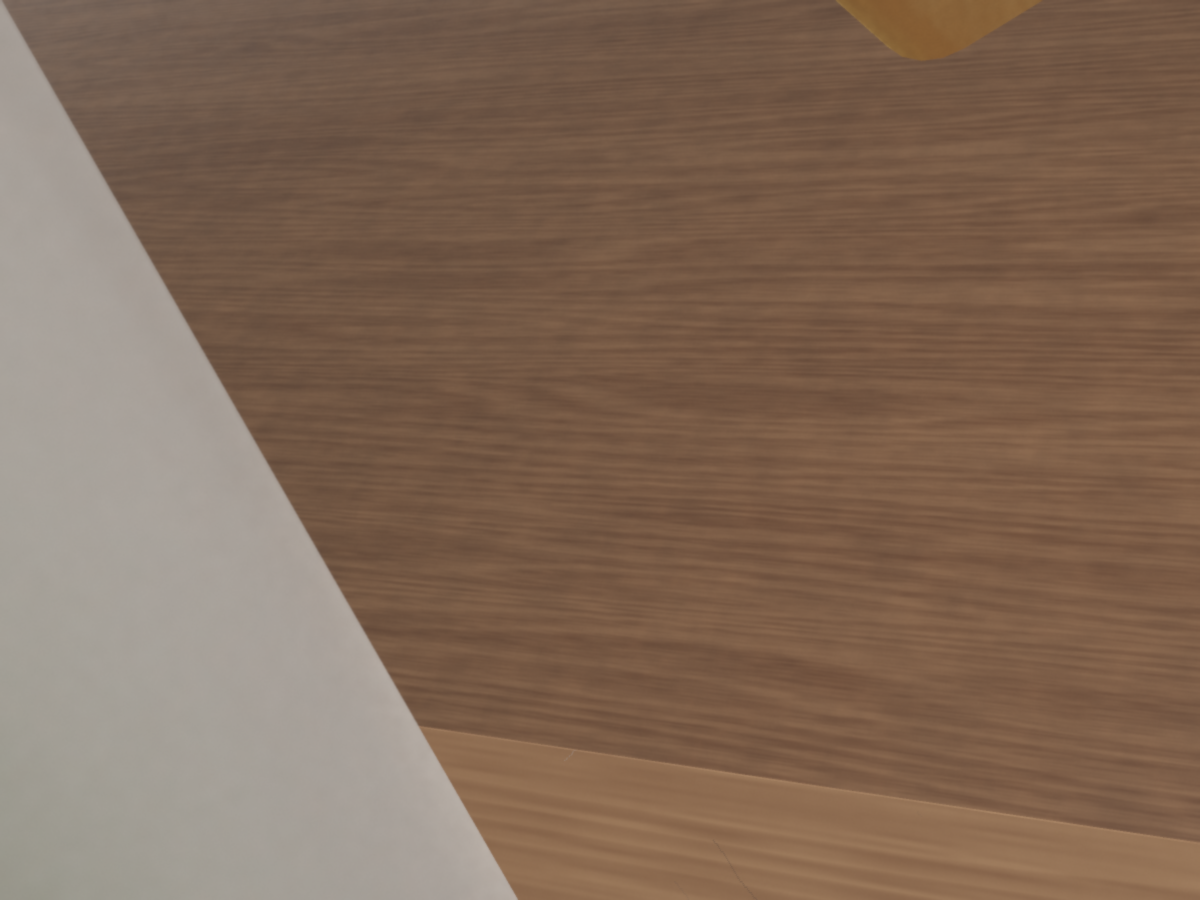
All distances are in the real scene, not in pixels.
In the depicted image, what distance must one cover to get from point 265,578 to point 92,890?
3.2 cm

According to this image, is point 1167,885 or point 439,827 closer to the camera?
point 439,827

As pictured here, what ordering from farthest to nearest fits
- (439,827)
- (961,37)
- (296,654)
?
(961,37) → (439,827) → (296,654)

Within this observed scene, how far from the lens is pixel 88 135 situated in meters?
3.234

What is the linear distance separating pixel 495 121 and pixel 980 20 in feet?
8.181

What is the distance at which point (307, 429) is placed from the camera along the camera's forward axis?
7.606 feet

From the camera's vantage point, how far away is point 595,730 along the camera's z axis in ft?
5.808

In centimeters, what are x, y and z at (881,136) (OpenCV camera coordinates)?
(39.7, -44.2, 241.4)

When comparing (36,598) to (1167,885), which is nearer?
(36,598)

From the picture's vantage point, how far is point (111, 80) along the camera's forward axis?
11.130 feet

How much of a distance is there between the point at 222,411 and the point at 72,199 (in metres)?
0.030

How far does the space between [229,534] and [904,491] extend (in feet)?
5.801

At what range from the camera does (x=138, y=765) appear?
0.499 feet

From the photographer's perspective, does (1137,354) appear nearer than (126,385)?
No

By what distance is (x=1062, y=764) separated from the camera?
1569 mm

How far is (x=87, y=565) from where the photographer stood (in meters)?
0.143

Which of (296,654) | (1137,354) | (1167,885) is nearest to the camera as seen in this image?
(296,654)

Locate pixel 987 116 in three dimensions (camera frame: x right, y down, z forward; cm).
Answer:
(53.6, -46.1, 237.0)

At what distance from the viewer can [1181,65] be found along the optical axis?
231.8 centimetres

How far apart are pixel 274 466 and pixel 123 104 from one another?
131.3 cm

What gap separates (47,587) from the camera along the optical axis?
14.0 centimetres

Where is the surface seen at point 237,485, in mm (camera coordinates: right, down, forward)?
(-34, 3, 162)

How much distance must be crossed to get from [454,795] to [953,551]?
1.640m
